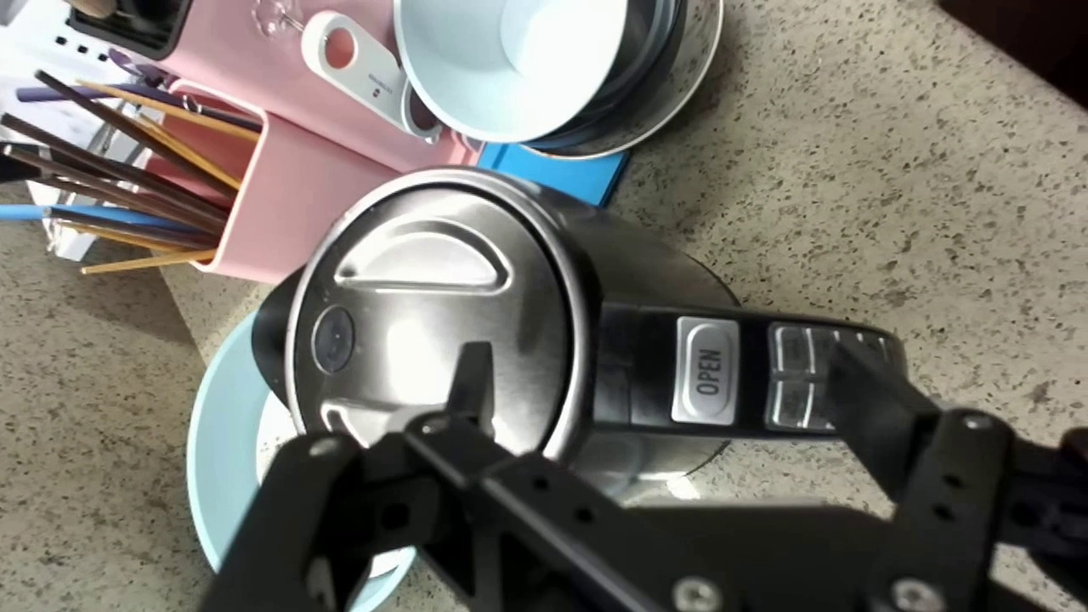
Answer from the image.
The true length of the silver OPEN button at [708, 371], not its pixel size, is 3 cm.
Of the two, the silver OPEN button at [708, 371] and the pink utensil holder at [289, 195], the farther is the pink utensil holder.
